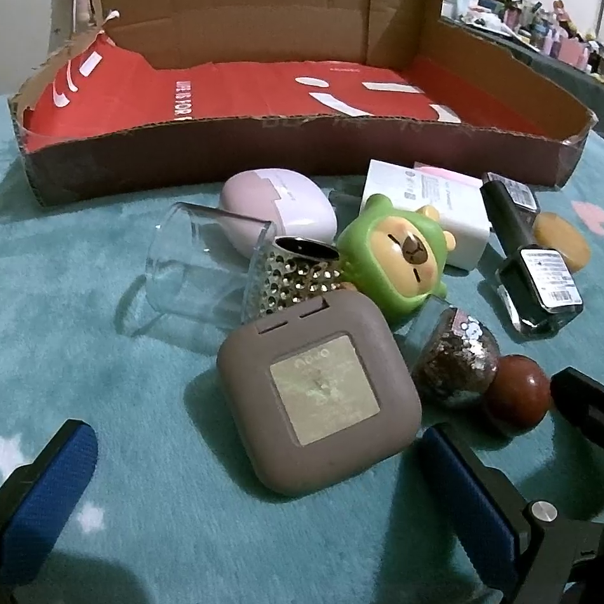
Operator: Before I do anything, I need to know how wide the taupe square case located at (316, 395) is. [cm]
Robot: It measures about 4.7 centimeters.
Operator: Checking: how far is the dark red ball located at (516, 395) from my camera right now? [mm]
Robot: Around 97 millimeters.
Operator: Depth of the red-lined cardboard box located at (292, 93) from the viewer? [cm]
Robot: Estimated at 28.6 centimeters.
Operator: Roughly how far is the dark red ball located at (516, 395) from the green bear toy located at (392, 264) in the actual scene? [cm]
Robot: Estimated: 5.8 centimeters.
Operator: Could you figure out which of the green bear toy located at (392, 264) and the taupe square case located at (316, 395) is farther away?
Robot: The green bear toy is further.
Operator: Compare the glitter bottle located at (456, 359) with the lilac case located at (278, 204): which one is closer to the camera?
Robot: The glitter bottle is closer to the camera.
